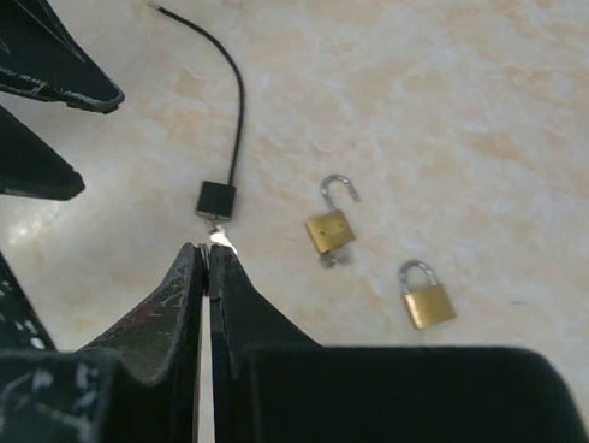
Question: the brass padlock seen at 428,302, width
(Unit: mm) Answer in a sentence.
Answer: The estimated width of the brass padlock seen at 428,302 is 37 millimeters.

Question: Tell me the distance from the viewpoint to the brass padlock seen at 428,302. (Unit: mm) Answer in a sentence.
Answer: The camera is separated from the brass padlock seen at 428,302 by 454 millimeters.

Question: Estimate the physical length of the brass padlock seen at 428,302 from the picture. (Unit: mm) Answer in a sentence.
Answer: The true length of the brass padlock seen at 428,302, not its pixel size, is 58 millimeters.

